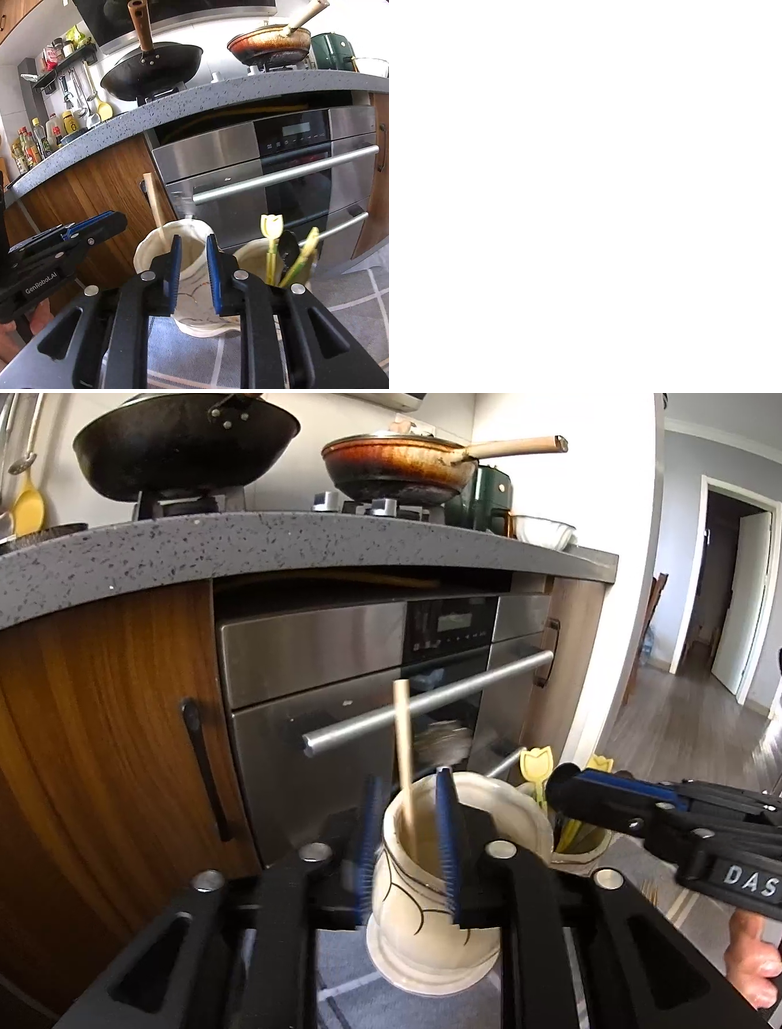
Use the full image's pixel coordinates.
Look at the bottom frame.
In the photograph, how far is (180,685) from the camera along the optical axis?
0.239 m

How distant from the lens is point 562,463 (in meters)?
0.806

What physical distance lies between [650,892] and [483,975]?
212 mm

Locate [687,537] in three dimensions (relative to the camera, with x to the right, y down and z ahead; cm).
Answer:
(270.8, -157.2, 210.6)

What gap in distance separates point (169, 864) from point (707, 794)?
0.426 metres

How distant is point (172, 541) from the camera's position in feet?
0.560

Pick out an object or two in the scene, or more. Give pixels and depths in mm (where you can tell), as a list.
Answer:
- cream ceramic vase [430,892]: 139 mm
- wood cabinet [94,748]
- wooden stick [405,753]

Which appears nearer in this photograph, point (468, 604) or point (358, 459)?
point (468, 604)

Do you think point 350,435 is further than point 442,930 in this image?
Yes

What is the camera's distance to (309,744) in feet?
0.974

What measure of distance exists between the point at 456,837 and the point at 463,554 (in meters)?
0.342

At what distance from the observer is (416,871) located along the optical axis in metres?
0.141

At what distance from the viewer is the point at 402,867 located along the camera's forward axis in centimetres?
14.3

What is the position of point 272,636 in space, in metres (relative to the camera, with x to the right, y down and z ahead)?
(-0.099, -0.062, 0.280)

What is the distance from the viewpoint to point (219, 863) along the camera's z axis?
325mm

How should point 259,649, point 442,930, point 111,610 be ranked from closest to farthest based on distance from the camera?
point 442,930 → point 111,610 → point 259,649

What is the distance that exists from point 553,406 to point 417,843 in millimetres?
1284

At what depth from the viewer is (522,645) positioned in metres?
0.595
